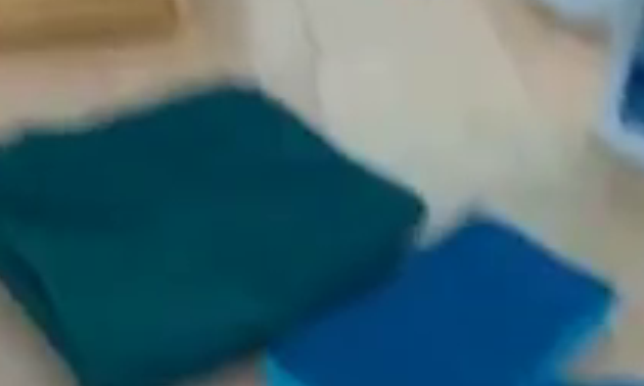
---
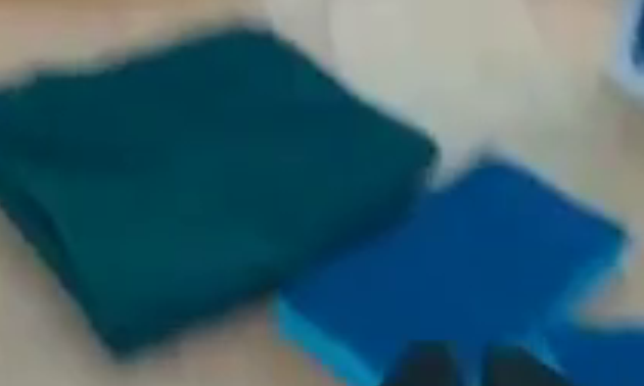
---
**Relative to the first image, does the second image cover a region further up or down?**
down

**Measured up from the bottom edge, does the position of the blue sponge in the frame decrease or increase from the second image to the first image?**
decrease

